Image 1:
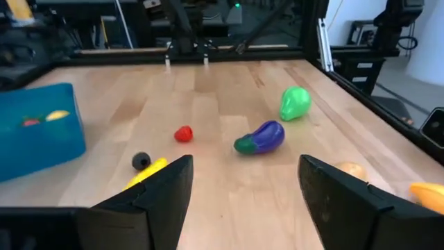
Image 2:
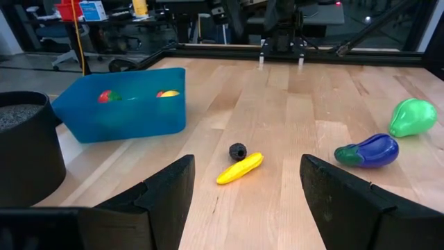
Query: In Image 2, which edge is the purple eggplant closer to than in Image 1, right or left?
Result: Right.
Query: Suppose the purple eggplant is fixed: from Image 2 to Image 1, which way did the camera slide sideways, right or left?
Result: Right.
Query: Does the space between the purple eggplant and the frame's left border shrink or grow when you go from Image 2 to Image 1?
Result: Shrink.
